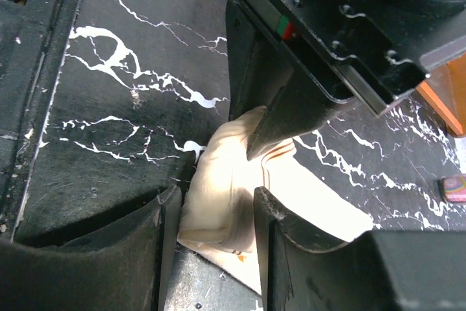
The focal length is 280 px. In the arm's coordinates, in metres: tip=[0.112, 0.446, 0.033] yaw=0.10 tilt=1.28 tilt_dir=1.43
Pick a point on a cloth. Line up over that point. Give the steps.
Cloth: pixel (217, 226)
Going straight down, the gripper lands at: (215, 191)
Error right in the image ≈ -0.002 m
Error up in the image ≈ -0.018 m
Image right, in the arm's axes = (cos(yaw), sin(yaw)) = (cos(0.10), sin(0.10)) = (0.995, 0.100)
Image up, in the arm's axes = (-sin(yaw), cos(yaw)) = (-0.100, 0.995)
Move = error right * image right + error up * image up = -0.002 * (0.995, 0.100) + (-0.018) * (-0.100, 0.995) = (0.000, -0.018) m
Goal = tip + move = (0.112, 0.446) + (0.000, -0.018) = (0.112, 0.428) m
Distance to move = sqrt(0.000^2 + (-0.018)^2) = 0.018 m
Lined up already (within 0.02 m)? 0.018 < 0.02, so yes
